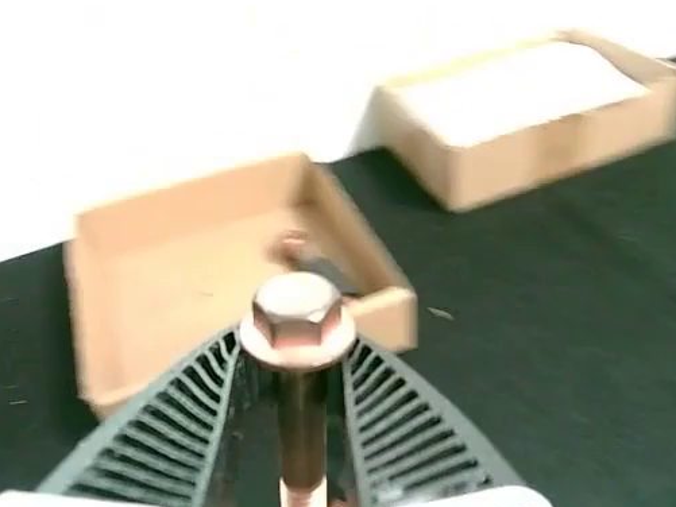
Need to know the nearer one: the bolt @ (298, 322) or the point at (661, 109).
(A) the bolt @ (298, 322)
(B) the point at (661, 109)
A
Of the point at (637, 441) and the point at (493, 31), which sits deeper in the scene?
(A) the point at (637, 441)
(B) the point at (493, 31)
B
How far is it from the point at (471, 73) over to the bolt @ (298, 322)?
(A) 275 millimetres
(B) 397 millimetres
B
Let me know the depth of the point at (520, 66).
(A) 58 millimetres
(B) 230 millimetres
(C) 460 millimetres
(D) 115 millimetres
C
